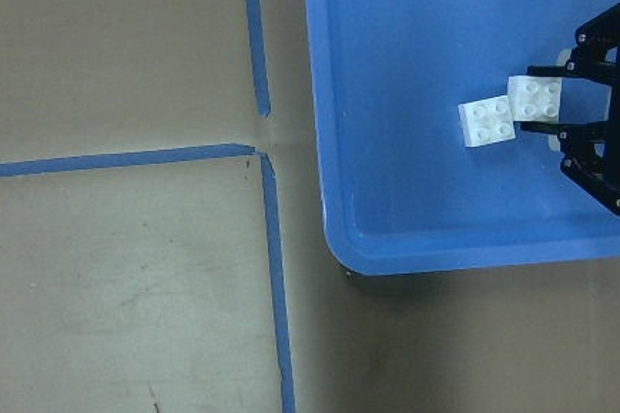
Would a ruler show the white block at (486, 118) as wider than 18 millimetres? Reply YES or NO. YES
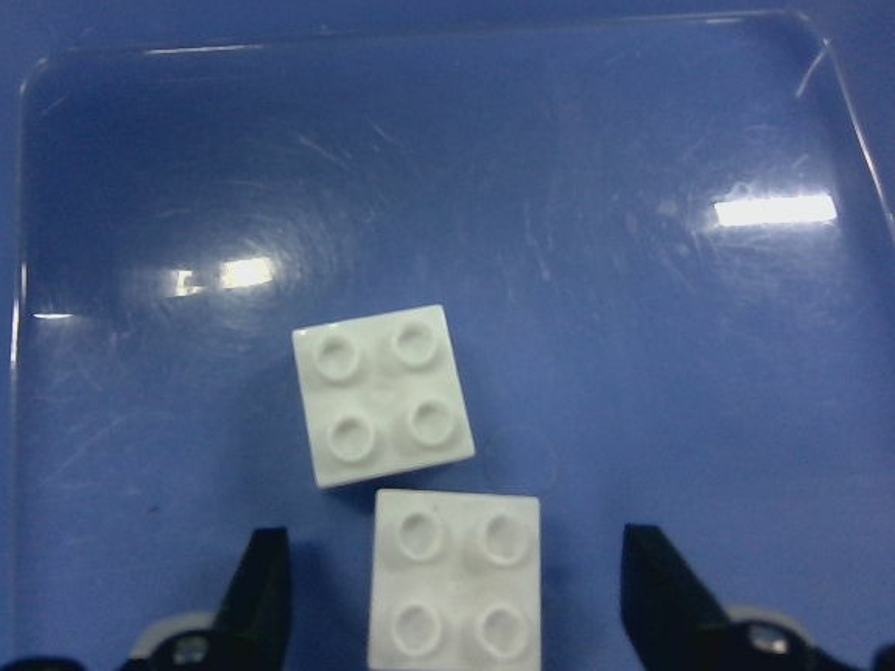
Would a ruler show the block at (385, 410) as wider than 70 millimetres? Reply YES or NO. NO
